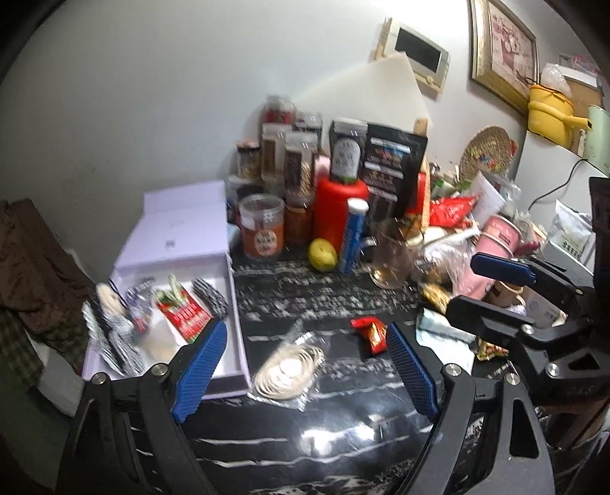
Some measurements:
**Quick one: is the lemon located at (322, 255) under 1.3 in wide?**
no

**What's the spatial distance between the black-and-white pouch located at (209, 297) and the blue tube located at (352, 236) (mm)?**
253 mm

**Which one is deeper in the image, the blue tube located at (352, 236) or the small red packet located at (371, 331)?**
the blue tube

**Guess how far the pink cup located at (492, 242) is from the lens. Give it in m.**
0.325 m

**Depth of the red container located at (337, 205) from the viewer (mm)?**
413 mm

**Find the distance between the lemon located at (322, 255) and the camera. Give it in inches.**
16.7 in

